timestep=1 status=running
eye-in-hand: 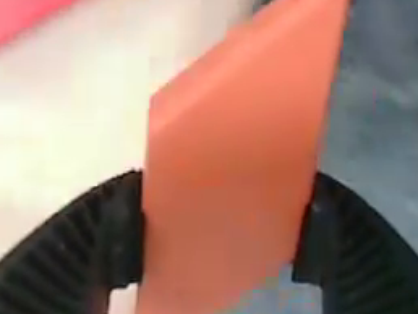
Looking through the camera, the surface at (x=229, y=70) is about 10.3cm away.
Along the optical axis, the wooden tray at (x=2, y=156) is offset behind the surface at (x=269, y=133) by 5.0cm.
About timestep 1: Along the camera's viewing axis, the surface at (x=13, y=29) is 14.6cm out.
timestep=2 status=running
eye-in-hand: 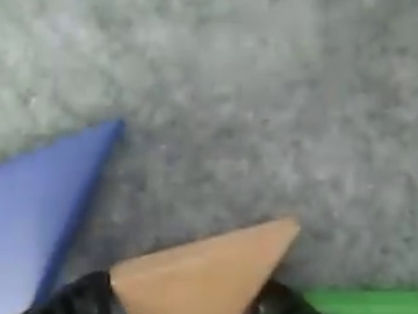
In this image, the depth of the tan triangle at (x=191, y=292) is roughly 11.2cm.
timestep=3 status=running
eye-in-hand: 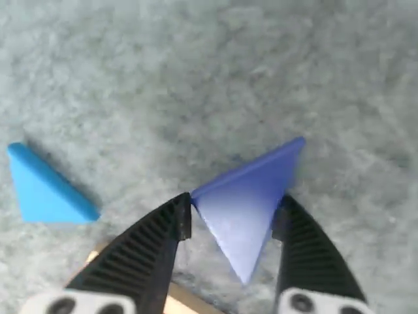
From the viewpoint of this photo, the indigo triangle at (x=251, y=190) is 10.9cm away.
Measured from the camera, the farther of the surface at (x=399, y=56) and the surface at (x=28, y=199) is the surface at (x=28, y=199).
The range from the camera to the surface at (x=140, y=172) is 12.6cm.
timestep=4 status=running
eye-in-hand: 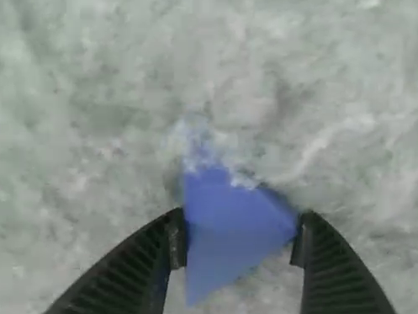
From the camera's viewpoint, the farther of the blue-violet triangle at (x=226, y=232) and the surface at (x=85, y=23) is the blue-violet triangle at (x=226, y=232).
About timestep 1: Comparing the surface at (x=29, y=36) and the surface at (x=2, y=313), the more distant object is the surface at (x=29, y=36).
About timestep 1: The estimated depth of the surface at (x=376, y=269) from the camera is 10.5cm.
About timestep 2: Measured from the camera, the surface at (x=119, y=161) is 11.8cm away.
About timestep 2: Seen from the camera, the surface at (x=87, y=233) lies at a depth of 11.9cm.
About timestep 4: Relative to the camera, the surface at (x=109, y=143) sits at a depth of 11.0cm.
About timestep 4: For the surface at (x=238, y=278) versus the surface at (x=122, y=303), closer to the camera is the surface at (x=122, y=303).
